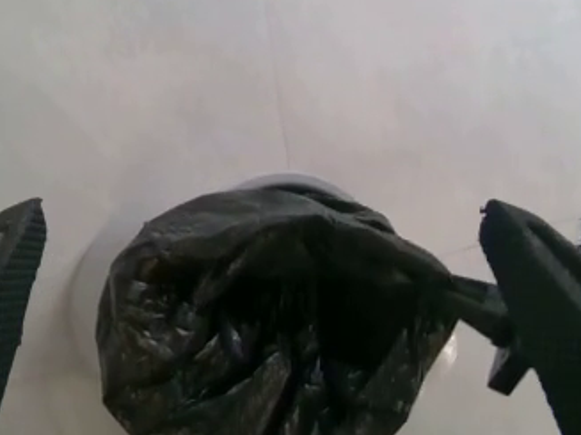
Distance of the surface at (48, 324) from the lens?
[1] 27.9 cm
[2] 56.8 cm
[2] 56.8 cm

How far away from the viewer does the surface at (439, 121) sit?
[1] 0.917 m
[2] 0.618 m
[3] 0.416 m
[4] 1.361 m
[1] 0.917 m

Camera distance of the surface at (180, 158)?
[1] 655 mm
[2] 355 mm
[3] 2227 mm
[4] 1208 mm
[1] 655 mm

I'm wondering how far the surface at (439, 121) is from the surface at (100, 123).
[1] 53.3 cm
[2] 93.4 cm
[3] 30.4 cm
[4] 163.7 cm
[1] 53.3 cm

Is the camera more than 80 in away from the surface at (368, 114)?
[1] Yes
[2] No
[2] No

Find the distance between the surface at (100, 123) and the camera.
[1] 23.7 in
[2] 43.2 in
[1] 23.7 in

